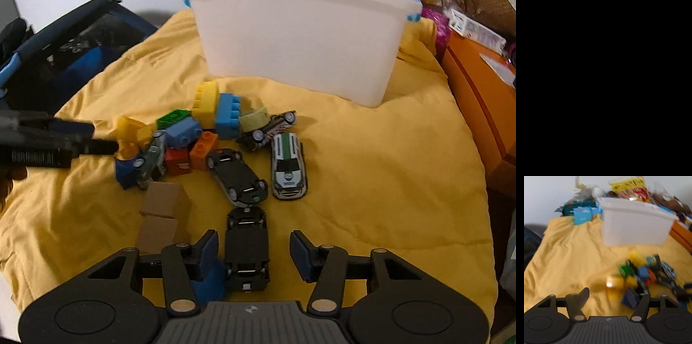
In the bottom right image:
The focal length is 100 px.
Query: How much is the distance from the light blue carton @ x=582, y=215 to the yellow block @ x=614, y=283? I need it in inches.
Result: 14.6 inches
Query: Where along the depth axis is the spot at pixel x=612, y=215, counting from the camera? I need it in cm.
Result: 23.2 centimeters
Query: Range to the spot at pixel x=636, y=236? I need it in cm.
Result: 29.0 centimeters
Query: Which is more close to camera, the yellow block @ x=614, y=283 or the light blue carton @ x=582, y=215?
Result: The yellow block
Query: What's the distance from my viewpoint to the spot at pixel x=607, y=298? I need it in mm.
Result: 177 millimeters
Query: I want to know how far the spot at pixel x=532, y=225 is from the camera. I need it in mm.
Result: 654 millimeters
